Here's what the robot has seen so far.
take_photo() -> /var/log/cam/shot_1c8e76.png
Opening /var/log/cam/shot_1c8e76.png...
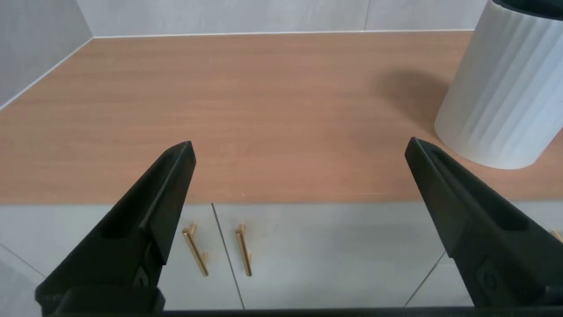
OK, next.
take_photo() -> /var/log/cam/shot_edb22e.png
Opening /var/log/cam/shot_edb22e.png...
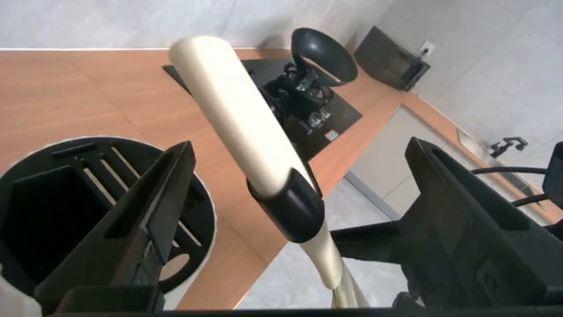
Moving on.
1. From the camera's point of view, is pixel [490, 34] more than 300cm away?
No.
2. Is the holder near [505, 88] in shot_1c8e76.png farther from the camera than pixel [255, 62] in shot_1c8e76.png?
No.
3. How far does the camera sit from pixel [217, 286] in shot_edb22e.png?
39.4cm.
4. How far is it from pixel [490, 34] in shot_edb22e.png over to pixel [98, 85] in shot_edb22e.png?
199.7cm.
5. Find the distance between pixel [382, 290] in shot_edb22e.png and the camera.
167.0cm.
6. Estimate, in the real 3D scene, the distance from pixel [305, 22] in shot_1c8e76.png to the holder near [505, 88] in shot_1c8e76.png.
56.7cm.
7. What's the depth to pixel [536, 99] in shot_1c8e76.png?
31.8cm.
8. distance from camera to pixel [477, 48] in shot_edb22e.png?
168.0cm.
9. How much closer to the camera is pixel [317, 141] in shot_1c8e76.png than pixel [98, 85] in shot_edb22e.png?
9.0cm.
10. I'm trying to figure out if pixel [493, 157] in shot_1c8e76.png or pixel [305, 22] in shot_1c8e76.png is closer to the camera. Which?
Pixel [493, 157] in shot_1c8e76.png.
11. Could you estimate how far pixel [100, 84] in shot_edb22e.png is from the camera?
54.3cm.
